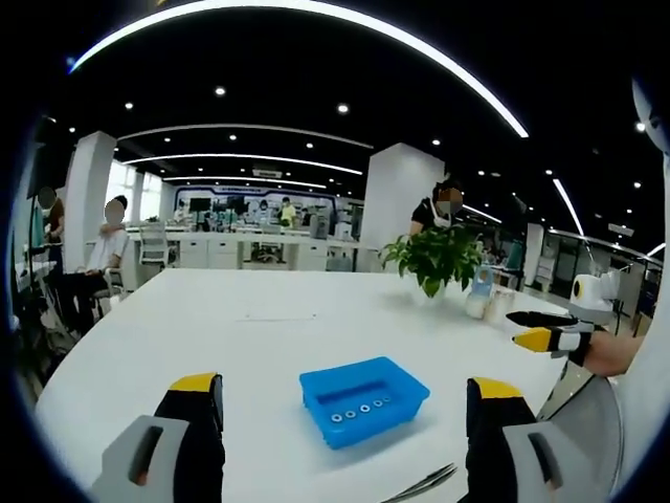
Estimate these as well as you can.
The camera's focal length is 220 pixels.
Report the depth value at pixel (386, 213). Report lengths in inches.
It's 122.0 inches away.
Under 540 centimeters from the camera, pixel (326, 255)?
yep
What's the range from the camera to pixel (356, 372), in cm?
Around 34.7 centimeters.
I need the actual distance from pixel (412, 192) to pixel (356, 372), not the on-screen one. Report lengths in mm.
Somewhere around 3070 millimeters.
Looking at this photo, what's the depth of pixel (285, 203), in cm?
Pixel (285, 203) sits about 527.9 centimeters away.
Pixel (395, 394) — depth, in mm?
It's 340 millimeters away.
